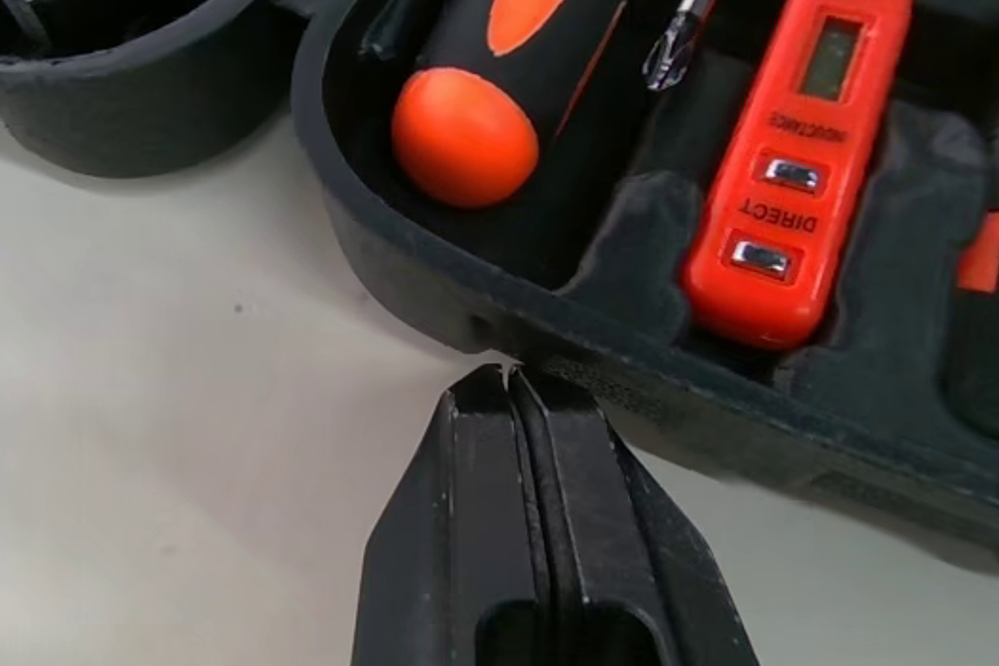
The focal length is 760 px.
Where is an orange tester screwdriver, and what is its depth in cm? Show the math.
Location: (800, 122)
Endpoints: (748, 92), (875, 133)
Apparent size = √((875 − 748)² + (133 − 92)²) = 133 px
Physical size ≈ 1.8 cm
Depth = focal length × physical size / apparent size = 760 × 1.8 / 133 = 10.3 cm
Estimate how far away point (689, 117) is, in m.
0.108
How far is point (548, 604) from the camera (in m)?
0.060
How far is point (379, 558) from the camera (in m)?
0.064
